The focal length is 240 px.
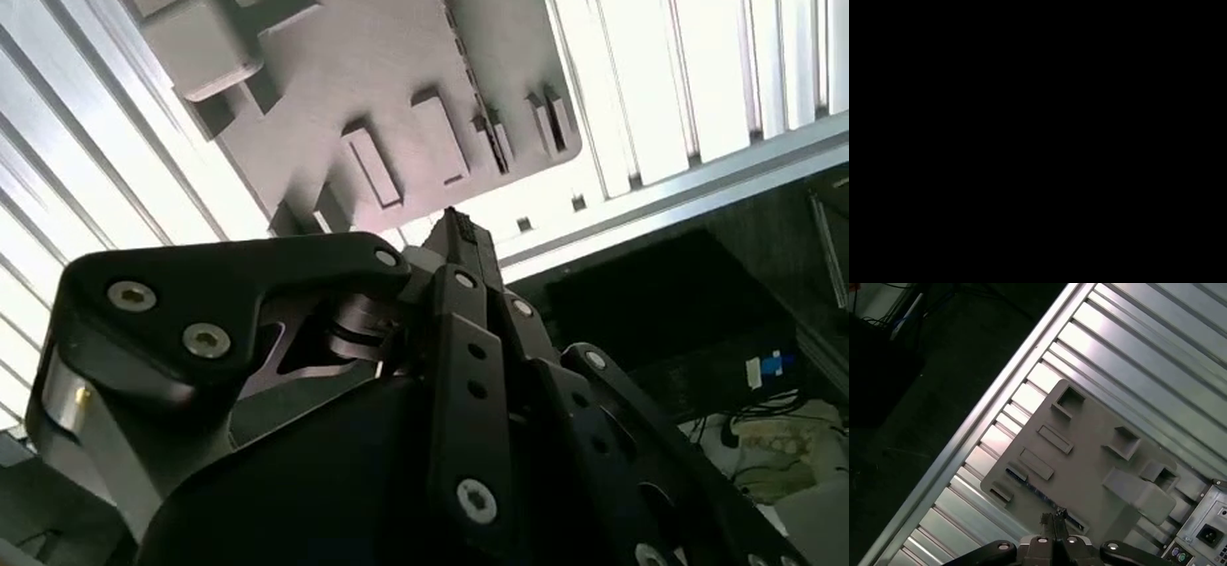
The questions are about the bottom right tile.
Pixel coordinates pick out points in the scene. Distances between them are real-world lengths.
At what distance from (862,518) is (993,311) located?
4.074 feet

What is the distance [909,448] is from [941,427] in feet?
0.641

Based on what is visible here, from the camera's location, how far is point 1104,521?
0.342 metres

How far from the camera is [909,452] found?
1.176 metres

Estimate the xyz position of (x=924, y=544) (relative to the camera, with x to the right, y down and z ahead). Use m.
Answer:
(-0.173, 0.180, 0.355)

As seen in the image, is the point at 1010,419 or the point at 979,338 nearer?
the point at 1010,419

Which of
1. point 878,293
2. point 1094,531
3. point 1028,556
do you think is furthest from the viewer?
point 878,293

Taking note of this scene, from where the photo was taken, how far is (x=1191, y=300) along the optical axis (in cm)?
35.3

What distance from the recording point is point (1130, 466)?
34.3 centimetres

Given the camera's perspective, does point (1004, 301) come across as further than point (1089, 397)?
Yes

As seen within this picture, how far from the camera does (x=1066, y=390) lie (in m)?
0.329

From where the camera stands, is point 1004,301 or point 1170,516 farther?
point 1004,301

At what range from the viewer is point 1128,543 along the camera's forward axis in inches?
13.63

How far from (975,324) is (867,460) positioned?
2.920 ft

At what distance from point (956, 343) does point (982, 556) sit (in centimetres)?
125.7

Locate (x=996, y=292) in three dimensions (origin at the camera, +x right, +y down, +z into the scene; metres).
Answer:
(-0.190, -0.635, 1.085)

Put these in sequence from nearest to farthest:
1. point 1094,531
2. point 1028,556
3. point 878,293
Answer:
point 1028,556
point 1094,531
point 878,293

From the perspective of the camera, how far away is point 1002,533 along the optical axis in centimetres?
35.1

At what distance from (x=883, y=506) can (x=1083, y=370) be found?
127.0 cm

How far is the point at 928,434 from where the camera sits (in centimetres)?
117.6

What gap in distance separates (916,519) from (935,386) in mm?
958

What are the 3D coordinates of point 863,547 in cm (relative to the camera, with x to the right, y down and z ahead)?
(-86.7, 60.1, 116.1)

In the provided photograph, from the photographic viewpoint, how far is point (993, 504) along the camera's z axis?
35.4 cm
